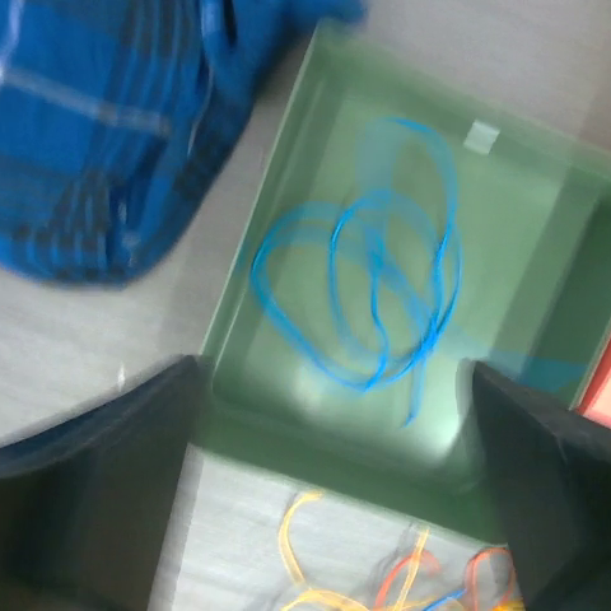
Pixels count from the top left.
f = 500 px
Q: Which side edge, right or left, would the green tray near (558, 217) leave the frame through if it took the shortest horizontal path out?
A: Right
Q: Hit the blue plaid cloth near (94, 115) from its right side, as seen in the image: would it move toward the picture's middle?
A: No
